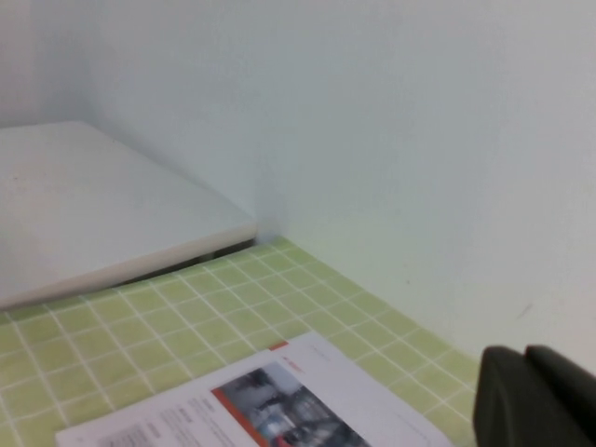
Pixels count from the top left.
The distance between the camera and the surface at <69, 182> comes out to 0.97 m.
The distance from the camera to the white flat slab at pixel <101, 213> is 0.88 m.
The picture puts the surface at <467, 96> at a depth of 0.58 m.
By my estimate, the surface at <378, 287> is 0.74 m from the camera.
